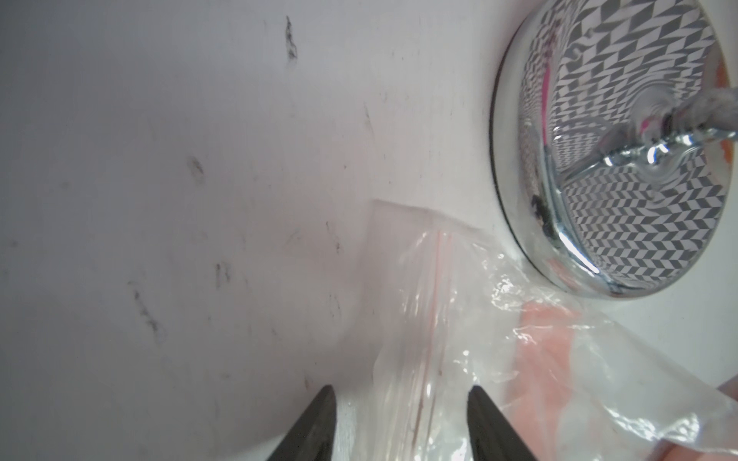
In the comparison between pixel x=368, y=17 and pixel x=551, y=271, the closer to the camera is pixel x=368, y=17.
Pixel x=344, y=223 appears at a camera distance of 10.3 cm.
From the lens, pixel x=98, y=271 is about 7.9 cm away.
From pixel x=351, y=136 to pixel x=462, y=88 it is 5.8 cm.
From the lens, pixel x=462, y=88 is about 11.9 cm away.
